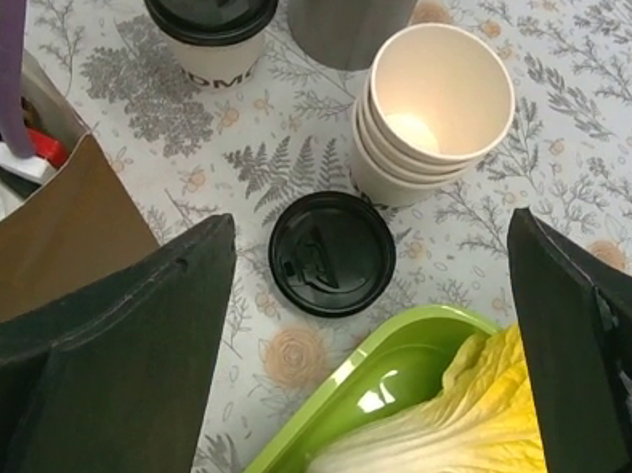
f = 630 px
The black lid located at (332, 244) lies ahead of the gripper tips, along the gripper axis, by 165 mm.
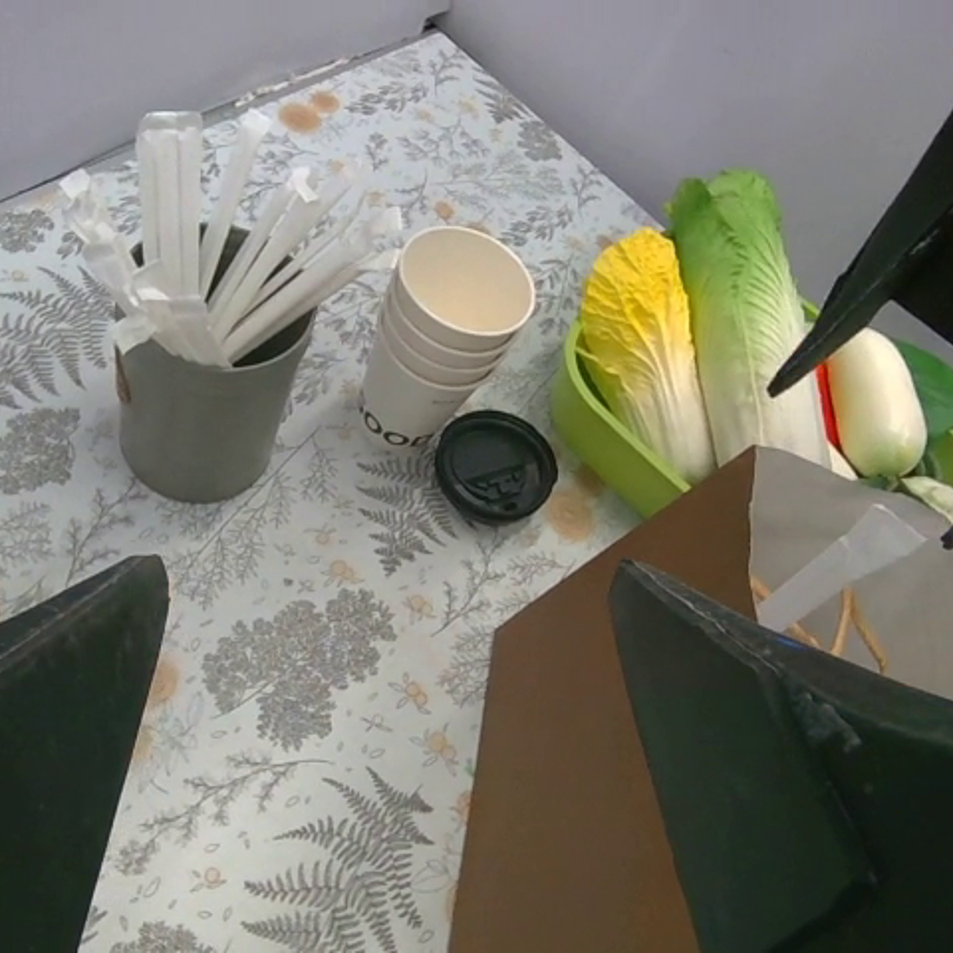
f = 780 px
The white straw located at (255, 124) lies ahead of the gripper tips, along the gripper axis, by 328 mm.
